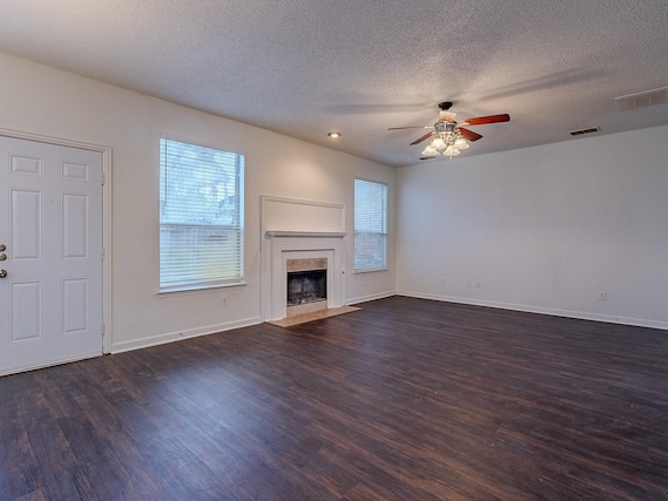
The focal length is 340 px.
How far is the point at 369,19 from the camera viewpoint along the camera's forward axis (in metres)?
2.50

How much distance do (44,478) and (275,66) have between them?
335cm

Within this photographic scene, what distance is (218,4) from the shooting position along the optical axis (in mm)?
2328

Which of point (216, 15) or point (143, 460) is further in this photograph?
point (216, 15)

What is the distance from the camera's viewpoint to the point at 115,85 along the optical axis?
3.53 meters

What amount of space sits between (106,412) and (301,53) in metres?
3.18

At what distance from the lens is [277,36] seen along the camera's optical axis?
271 centimetres

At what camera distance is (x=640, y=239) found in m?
5.04

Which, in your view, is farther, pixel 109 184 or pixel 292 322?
pixel 292 322

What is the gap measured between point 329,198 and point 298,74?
285 centimetres

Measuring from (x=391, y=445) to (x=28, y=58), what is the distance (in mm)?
4356

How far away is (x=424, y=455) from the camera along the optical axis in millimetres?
1945

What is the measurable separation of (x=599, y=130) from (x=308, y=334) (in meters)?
5.02

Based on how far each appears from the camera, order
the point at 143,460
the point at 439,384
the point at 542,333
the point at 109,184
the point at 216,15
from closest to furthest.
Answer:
the point at 143,460, the point at 216,15, the point at 439,384, the point at 109,184, the point at 542,333

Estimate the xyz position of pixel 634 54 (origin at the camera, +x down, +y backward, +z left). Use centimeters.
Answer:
(-165, -295, -253)

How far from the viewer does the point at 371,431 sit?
2.19 metres

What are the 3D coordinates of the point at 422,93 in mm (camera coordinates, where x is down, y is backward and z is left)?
(-1684, -3693, -938)

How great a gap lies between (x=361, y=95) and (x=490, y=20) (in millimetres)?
1522

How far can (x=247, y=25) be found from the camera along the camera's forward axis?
8.37ft

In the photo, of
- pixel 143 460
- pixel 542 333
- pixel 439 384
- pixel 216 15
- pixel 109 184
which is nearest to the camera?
pixel 143 460

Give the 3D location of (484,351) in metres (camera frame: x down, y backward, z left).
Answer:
(1.11, -3.79, -1.64)

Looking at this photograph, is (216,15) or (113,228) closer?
(216,15)

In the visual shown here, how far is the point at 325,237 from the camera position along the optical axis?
5858 millimetres
